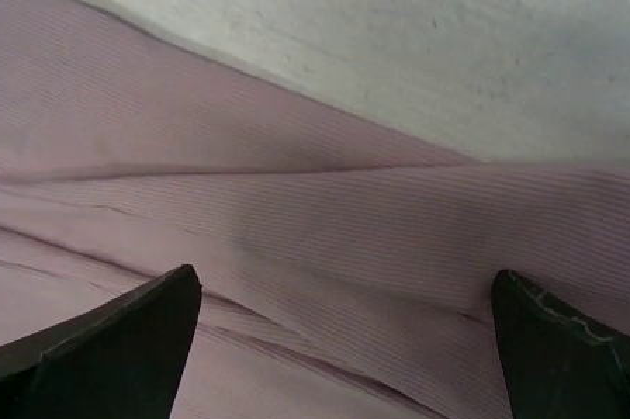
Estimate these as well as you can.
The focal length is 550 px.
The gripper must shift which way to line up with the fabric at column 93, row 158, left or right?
To reach the fabric at column 93, row 158, the hand has to go left.
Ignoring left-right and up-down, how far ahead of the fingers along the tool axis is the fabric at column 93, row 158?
Only counting the approach direction, the fabric at column 93, row 158 is forward of the fingertip plane by 61 millimeters.
